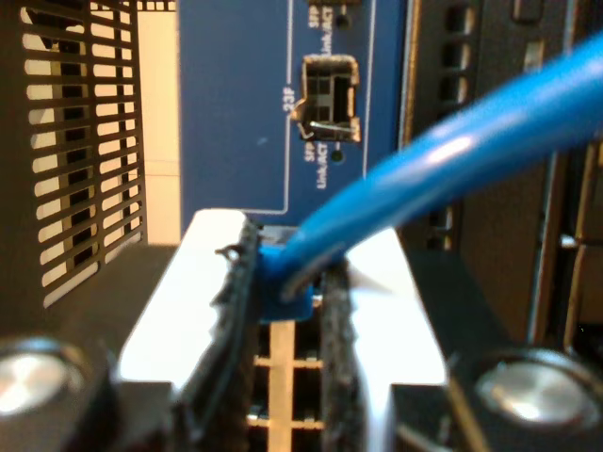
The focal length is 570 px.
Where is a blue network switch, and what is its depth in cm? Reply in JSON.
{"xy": [292, 82], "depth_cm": 11.0}
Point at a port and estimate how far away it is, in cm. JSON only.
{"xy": [325, 117], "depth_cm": 11.2}
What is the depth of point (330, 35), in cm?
10.8
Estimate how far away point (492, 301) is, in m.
0.108
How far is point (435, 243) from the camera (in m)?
0.108
